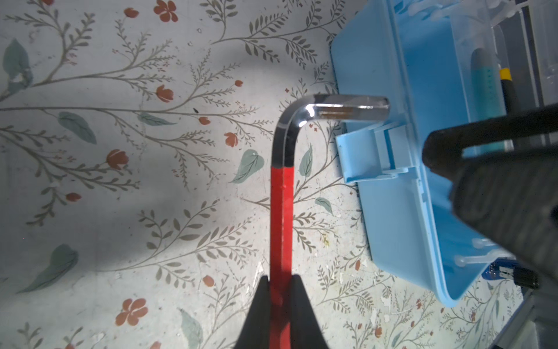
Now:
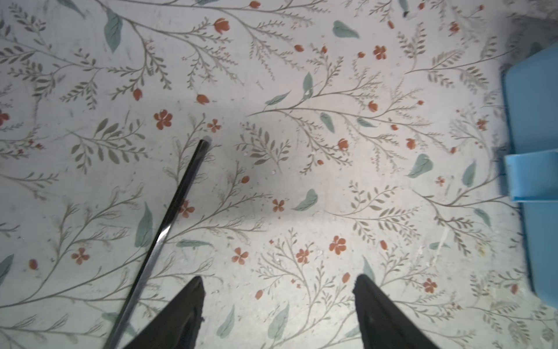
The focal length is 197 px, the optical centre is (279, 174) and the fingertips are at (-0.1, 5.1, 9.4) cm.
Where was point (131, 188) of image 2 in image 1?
out of view
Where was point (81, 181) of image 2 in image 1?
out of view
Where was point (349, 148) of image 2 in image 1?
[131, 163]
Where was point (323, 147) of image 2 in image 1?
[74, 171]
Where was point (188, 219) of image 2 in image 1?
out of view
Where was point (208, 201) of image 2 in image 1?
out of view
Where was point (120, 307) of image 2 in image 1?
out of view
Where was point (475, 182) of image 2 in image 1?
[313, 170]
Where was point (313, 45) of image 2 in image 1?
out of view
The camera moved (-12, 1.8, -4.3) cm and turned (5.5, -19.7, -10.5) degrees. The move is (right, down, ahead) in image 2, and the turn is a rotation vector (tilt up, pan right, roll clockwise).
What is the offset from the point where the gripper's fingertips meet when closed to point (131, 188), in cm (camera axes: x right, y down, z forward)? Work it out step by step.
Match in image 1: out of view, so can't triangulate
Estimated depth ~ 17.0 cm
Right of the camera = (x - centre x) * depth / focal length = (131 - 279) * 17.0 / 197 = -12.8 cm
Down from the camera = (y - centre y) * depth / focal length = (188 - 174) * 17.0 / 197 = 1.2 cm
Offset = (right, down, depth) - fingertips = (-12.8, 1.2, 17.0) - (-0.1, 5.1, 9.4) = (-12.7, -3.9, 7.6) cm
Between the fingers? no
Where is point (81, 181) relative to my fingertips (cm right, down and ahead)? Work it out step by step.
Match in image 1: out of view, so can't triangulate
Estimated depth ~ 16.6 cm
Right of the camera = (x - centre x) * depth / focal length = (81 - 279) * 16.6 / 197 = -16.7 cm
Down from the camera = (y - centre y) * depth / focal length = (181 - 174) * 16.6 / 197 = 0.6 cm
Offset = (right, down, depth) - fingertips = (-16.7, 0.6, 16.6) - (-0.1, 5.1, 9.4) = (-16.6, -4.5, 7.2) cm
Between the fingers? no
